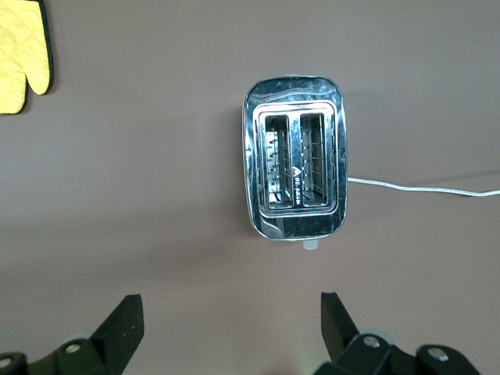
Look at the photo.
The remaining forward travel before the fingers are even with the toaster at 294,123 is 29.9cm.
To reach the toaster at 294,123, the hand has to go right.
